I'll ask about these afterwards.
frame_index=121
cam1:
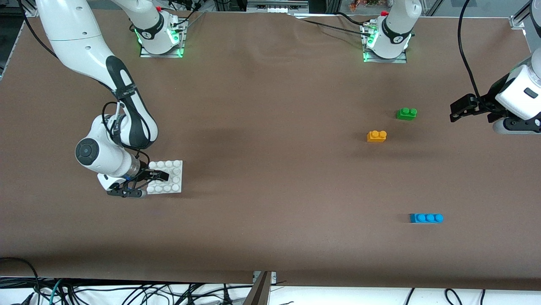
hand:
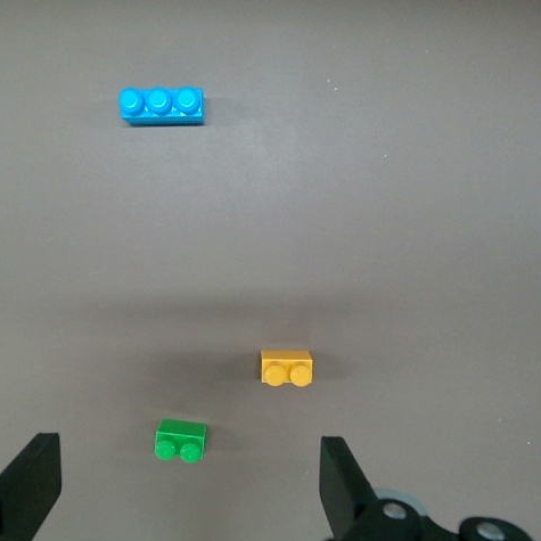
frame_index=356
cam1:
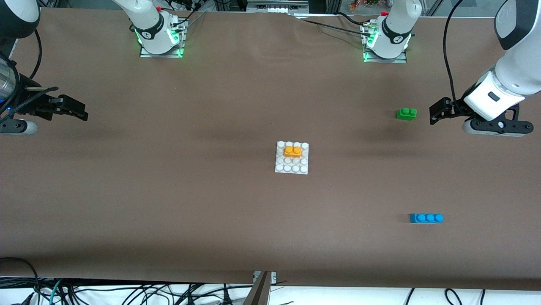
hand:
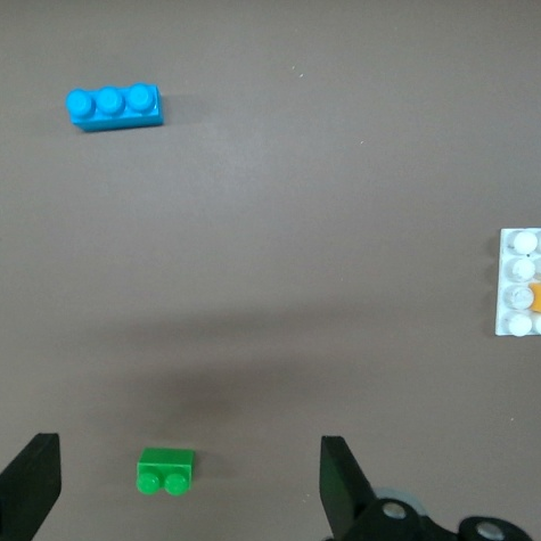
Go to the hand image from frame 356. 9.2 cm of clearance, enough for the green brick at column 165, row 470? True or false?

true

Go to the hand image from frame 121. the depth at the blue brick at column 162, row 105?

49.2 cm

